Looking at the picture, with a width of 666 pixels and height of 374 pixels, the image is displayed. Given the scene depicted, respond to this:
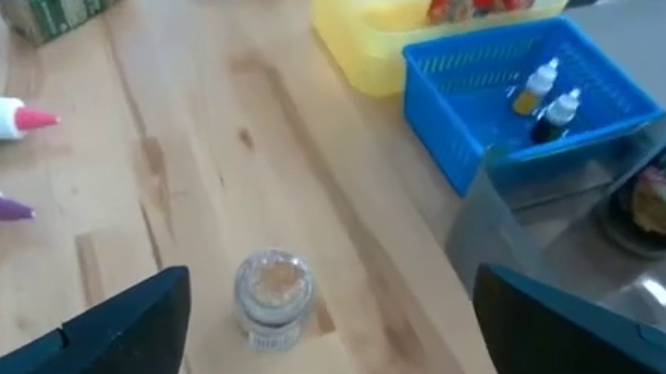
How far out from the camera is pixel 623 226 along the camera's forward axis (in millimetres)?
336

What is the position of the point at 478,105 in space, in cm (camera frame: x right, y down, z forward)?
(11.8, -6.6, 41.1)

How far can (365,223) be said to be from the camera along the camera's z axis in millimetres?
328

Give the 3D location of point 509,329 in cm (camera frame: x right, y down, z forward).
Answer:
(3.4, 2.8, 9.5)

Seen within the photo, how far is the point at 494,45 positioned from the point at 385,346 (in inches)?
9.75

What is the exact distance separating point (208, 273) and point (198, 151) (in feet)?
0.314

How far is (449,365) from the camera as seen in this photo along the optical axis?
0.920 feet

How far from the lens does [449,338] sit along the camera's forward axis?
290 mm

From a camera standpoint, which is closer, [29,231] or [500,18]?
[29,231]

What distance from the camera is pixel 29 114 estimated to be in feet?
1.019

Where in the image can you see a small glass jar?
(273, 296)

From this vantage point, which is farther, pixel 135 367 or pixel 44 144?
pixel 44 144

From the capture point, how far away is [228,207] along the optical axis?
31.9cm

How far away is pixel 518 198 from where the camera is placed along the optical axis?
0.357 meters

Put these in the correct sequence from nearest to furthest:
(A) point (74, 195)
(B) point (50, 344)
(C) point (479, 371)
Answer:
(B) point (50, 344), (C) point (479, 371), (A) point (74, 195)

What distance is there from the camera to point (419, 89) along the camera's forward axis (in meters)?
0.350

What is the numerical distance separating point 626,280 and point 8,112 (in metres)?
0.423
